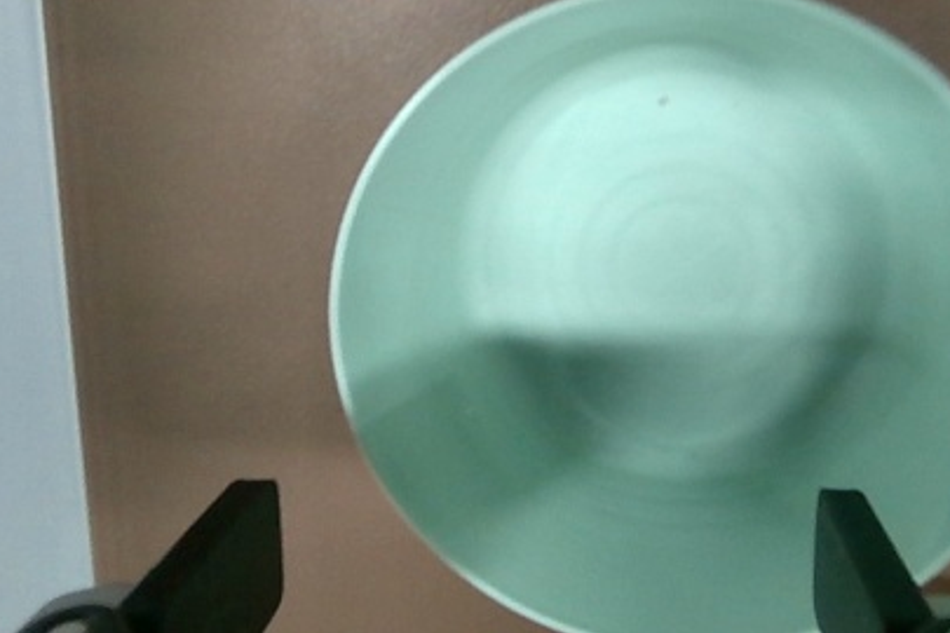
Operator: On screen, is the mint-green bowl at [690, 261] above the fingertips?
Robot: Yes.
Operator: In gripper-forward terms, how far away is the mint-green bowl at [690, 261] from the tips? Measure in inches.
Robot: 1.3 in.
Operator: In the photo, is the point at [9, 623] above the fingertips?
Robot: No.
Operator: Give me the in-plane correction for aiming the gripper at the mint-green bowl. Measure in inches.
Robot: 1.1 in to the right, then 1.8 in up.
